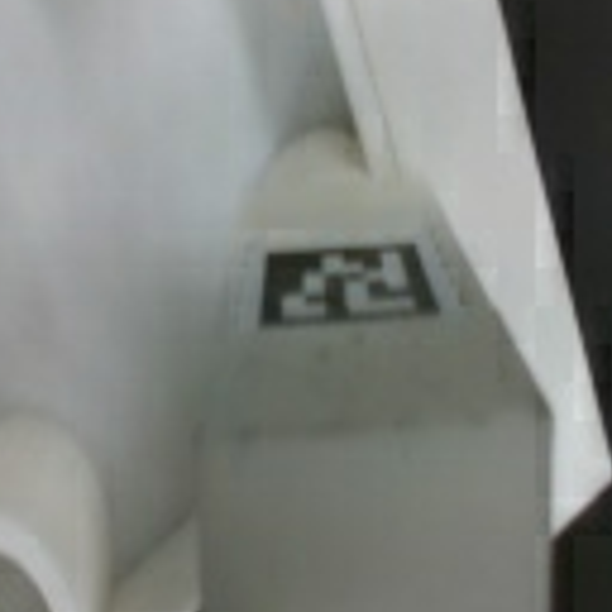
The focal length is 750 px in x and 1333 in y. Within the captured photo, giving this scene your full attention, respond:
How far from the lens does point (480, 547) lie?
61 millimetres

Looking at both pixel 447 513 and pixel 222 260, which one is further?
pixel 222 260

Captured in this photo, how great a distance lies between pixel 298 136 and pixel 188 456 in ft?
0.145

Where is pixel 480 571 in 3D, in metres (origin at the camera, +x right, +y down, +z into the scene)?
(0.014, 0.012, 0.062)

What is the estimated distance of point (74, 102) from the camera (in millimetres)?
145

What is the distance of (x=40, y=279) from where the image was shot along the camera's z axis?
0.150 m

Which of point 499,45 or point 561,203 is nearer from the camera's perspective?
point 499,45

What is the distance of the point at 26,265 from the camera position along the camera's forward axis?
5.89 inches

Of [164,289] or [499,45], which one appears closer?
[499,45]

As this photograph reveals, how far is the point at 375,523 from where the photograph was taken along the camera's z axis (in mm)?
61

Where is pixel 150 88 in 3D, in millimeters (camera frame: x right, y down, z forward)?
(-30, -24, 146)

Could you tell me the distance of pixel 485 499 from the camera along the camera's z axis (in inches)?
2.40

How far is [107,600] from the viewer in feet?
0.503

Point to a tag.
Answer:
(356, 284)

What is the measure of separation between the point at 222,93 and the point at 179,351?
3.1 centimetres

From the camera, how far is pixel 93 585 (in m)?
0.143
